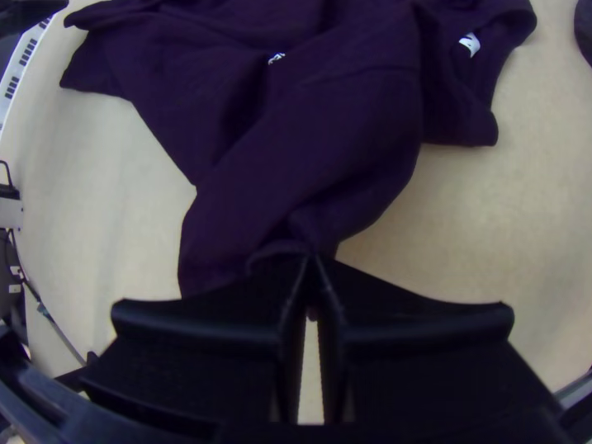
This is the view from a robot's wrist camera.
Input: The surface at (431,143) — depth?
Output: Its depth is about 18.4 cm.
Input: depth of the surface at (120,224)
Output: The camera is 25.1 cm from the surface at (120,224).
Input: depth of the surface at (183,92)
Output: Looks like 20.6 cm.
